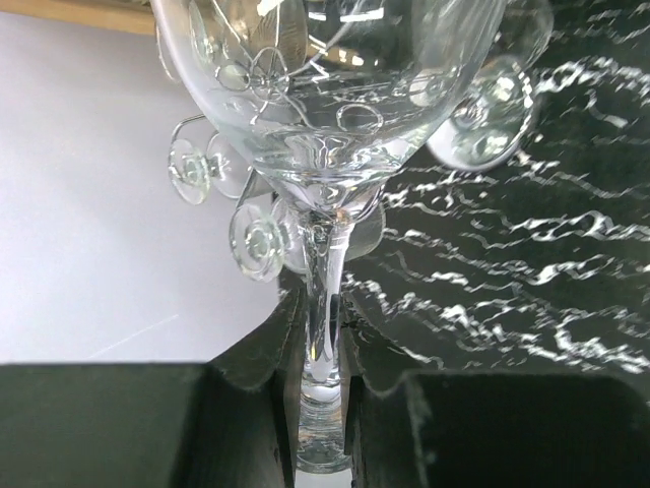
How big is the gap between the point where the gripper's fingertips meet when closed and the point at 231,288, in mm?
663

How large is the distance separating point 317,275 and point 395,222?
0.515 m

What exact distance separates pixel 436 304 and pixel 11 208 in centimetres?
59.8

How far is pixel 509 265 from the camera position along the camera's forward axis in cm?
49.7

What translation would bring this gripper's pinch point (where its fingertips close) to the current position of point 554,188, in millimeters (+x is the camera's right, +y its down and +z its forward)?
(259, -86, 294)

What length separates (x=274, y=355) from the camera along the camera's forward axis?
0.275 feet

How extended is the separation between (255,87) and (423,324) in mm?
585

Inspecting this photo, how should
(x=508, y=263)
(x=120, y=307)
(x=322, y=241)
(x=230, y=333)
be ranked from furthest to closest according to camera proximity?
(x=230, y=333)
(x=120, y=307)
(x=508, y=263)
(x=322, y=241)

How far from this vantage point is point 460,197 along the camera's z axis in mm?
525

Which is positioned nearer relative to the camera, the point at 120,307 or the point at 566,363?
the point at 566,363

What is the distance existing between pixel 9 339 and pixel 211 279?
31.0cm

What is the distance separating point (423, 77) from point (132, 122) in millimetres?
648

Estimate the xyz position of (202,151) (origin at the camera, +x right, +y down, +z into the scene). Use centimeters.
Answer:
(-10.3, -8.0, 32.9)

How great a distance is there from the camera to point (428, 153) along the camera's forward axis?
0.546 m

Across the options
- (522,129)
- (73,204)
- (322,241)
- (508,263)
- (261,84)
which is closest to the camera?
(261,84)

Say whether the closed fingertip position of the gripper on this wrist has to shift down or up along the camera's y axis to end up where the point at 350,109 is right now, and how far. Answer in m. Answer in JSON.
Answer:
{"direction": "up", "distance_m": 0.044}

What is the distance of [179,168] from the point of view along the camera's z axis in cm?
33.7

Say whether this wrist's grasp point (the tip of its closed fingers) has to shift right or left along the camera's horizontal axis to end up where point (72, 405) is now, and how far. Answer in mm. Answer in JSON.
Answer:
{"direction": "left", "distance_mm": 19}

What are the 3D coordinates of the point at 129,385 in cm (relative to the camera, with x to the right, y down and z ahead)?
(-1.6, 1.1, 3.3)

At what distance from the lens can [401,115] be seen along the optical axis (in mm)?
72

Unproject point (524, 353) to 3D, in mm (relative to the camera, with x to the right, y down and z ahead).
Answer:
(254, 135, 504)

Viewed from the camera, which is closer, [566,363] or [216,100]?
[216,100]

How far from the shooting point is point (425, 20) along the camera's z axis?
0.062 m

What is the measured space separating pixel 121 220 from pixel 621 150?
659 millimetres

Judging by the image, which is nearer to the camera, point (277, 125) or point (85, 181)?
point (277, 125)

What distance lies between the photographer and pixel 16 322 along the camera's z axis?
539 mm

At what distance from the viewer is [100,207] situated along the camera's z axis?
0.593 metres
